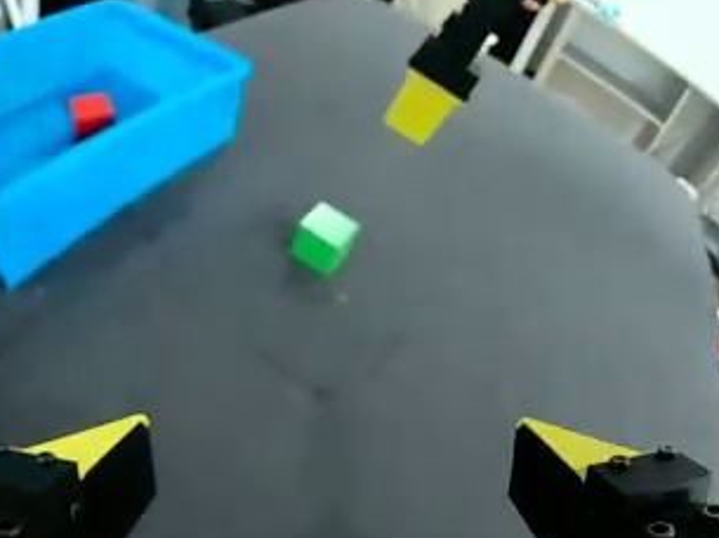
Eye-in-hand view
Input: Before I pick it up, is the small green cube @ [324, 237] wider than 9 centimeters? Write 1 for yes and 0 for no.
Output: 0
